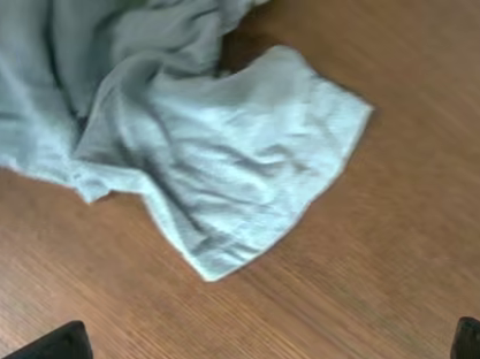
<question>How far should I advance the hand so its fingertips are level with the cloth at (x=65, y=91), in centimetres? No need to be exact. Write numbers in words.</question>
<answer>fifteen centimetres</answer>
<question>the move, not forward, that aims the claw at the cloth at (x=65, y=91), in centimetres? No need to be exact. Write numbers in words.</question>
<answer>left twelve centimetres, up four centimetres</answer>
